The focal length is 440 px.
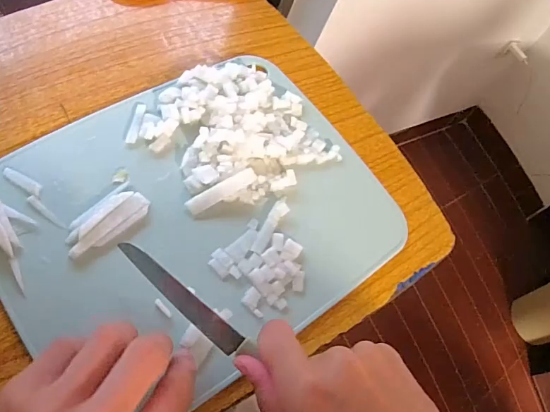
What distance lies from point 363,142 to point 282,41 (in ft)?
0.435

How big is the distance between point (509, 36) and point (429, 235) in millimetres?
1203

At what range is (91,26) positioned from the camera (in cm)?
35.7

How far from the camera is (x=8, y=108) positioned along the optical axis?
0.289 m

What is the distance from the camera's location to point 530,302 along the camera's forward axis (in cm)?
129.5

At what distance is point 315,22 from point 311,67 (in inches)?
11.78

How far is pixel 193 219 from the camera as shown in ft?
0.960

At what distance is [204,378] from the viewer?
245mm

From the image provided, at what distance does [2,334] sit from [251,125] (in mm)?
230

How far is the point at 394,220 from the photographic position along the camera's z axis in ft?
1.151

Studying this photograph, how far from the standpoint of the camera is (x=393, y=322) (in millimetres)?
1132

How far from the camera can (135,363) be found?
173mm

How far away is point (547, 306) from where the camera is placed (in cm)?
124.5

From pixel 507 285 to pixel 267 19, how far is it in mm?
1482

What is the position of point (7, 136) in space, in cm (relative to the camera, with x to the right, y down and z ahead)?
(-19.5, -5.8, 27.8)

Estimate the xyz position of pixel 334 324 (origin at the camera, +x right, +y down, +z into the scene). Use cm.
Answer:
(4.3, 8.1, 29.4)

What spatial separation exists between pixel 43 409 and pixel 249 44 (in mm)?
358

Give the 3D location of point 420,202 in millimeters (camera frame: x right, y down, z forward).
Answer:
(130, -6, 375)
